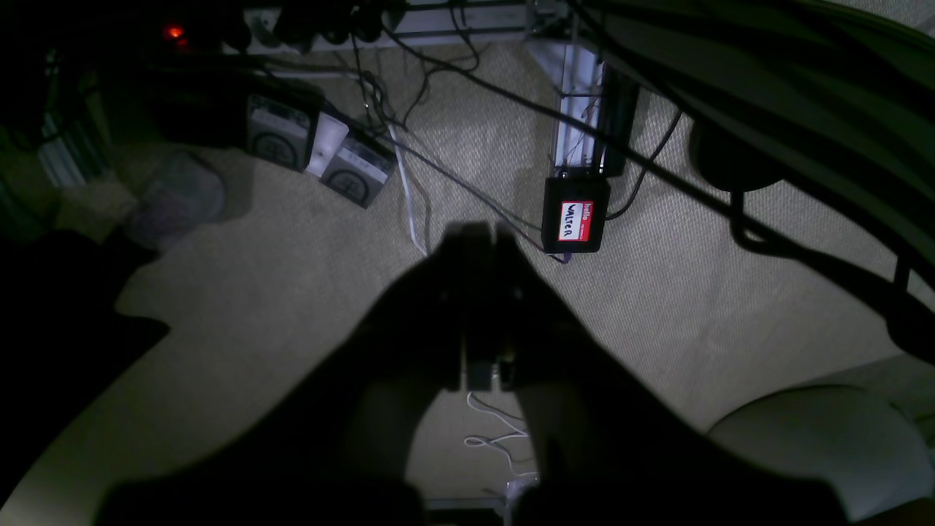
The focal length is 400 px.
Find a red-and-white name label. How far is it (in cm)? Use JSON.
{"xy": [574, 220], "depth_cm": 63.9}
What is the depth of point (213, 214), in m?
0.69
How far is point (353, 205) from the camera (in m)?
0.68
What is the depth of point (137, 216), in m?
0.69
